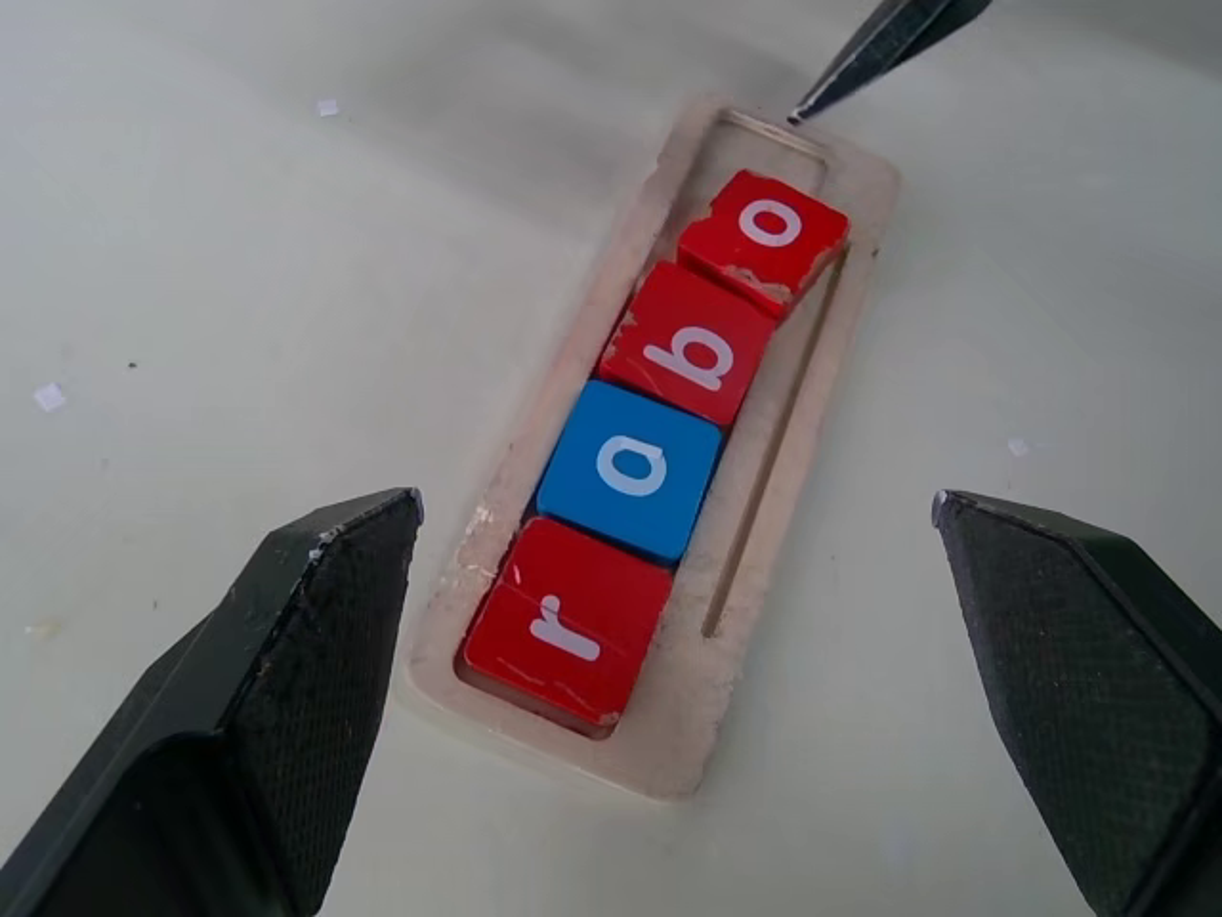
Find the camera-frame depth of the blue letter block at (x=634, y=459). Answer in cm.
15.0 cm, roughly.
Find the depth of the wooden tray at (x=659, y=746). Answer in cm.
13.8 cm, roughly.
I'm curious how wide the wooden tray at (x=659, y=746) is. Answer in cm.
I'd say 5.8 cm.
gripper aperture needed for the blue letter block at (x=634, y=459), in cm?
I'd estimate 3.0 cm.
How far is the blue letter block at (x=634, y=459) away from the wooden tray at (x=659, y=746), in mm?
Straight line: 54 mm.
